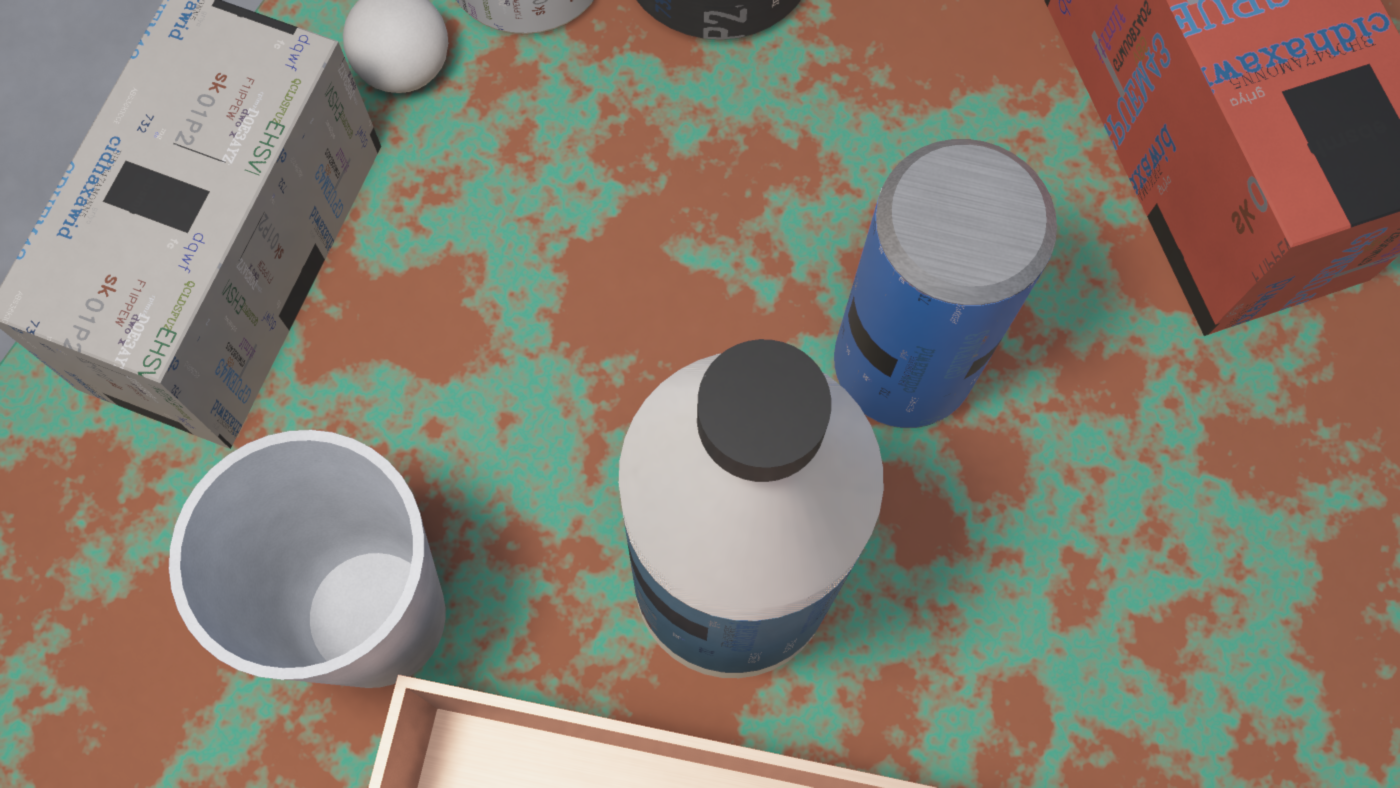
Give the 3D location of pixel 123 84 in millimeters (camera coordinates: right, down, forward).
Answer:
(-194, -104, 504)

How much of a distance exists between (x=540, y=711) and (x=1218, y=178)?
29.1 cm

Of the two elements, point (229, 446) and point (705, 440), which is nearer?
point (705, 440)

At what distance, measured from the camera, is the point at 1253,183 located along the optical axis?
1.625 feet

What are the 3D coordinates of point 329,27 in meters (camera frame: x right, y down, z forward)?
(-0.149, -0.148, 0.602)

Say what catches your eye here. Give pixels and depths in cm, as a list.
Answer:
- ball (395, 43): 55.9 cm
- bottle (746, 505): 35.6 cm

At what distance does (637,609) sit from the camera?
20.95 inches

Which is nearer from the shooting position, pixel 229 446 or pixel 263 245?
pixel 263 245

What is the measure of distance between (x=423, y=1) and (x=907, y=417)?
241 millimetres

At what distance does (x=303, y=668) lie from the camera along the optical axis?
0.412m

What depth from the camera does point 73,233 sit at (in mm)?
487

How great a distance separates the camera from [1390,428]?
1.825 feet

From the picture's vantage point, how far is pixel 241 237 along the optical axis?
0.493 meters

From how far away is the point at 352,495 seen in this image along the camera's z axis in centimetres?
47.5

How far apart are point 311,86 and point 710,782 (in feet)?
0.894

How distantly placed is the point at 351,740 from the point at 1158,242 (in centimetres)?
35.2

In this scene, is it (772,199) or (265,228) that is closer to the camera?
(265,228)

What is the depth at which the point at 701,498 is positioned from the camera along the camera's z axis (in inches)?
14.23
